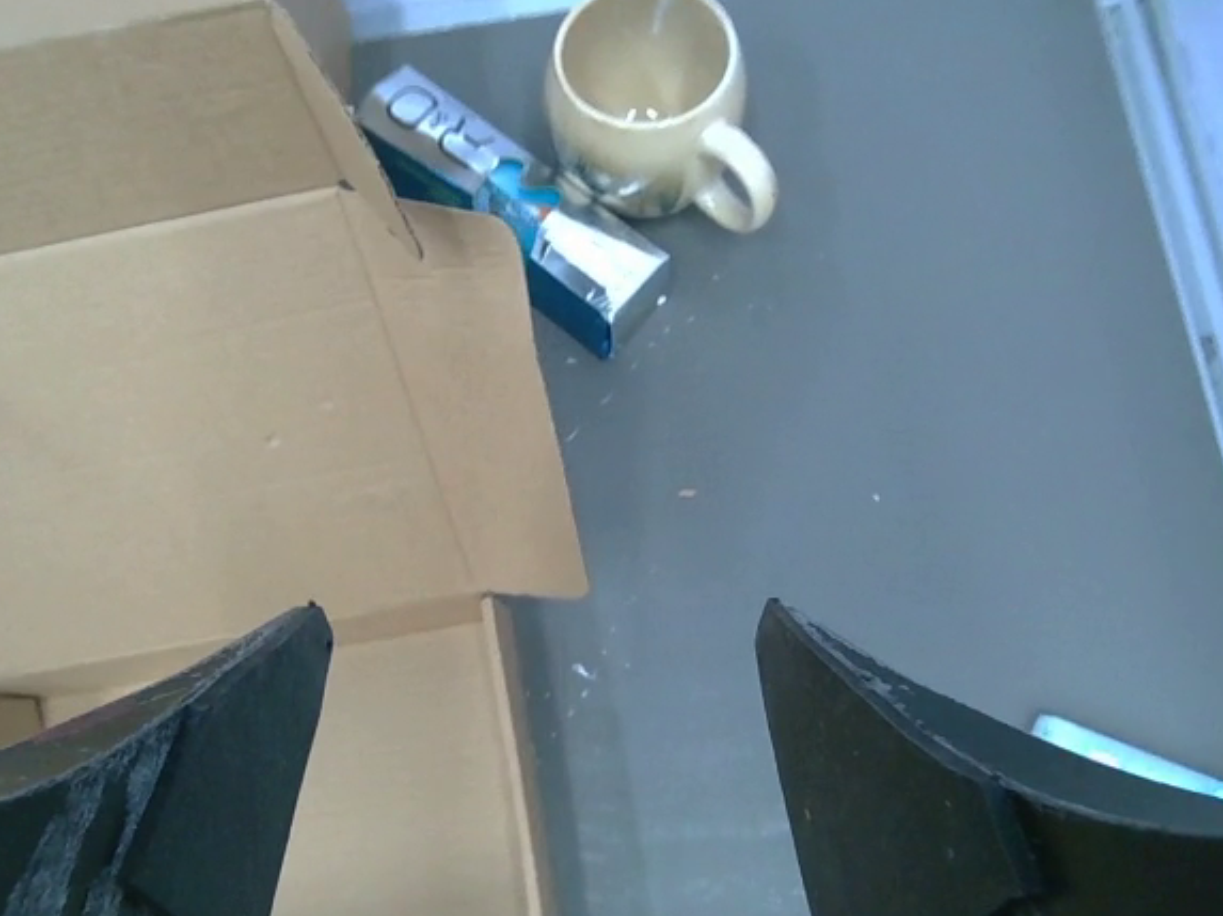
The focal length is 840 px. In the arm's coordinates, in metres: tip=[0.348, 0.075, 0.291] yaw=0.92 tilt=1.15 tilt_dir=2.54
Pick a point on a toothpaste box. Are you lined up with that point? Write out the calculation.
Toothpaste box: pixel (523, 203)
Spot straight below the gripper: (609, 701)
Gap right in the picture: about -0.038 m
Gap up in the picture: about 0.244 m
Picture right, in the arm's axes = (cos(yaw), sin(yaw)) = (cos(0.92), sin(0.92)) = (0.606, 0.796)
Picture up, in the arm's axes = (-sin(yaw), cos(yaw)) = (-0.796, 0.606)
Move = gap right * picture right + gap up * picture up = -0.038 * (0.606, 0.796) + 0.244 * (-0.796, 0.606) = (-0.217, 0.118) m
Target = tip + move = (0.348, 0.075) + (-0.217, 0.118) = (0.131, 0.193) m
Distance to move = sqrt((-0.217)^2 + 0.118^2) = 0.247 m
Lined up (within 0.02 m)? 0.247 >= 0.02, so no
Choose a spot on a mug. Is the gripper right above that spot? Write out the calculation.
Mug: pixel (649, 77)
Spot straight below the gripper: (609, 701)
Gap right in the picture: about 0.028 m
Gap up in the picture: about 0.309 m
Picture right, in the arm's axes = (cos(yaw), sin(yaw)) = (cos(0.92), sin(0.92)) = (0.606, 0.796)
Picture up, in the arm's axes = (-sin(yaw), cos(yaw)) = (-0.796, 0.606)
Move = gap right * picture right + gap up * picture up = 0.028 * (0.606, 0.796) + 0.309 * (-0.796, 0.606) = (-0.229, 0.210) m
Target = tip + move = (0.348, 0.075) + (-0.229, 0.210) = (0.119, 0.285) m
Distance to move = sqrt((-0.229)^2 + 0.210^2) = 0.311 m
Lined up (within 0.02 m)? 0.311 >= 0.02, so no
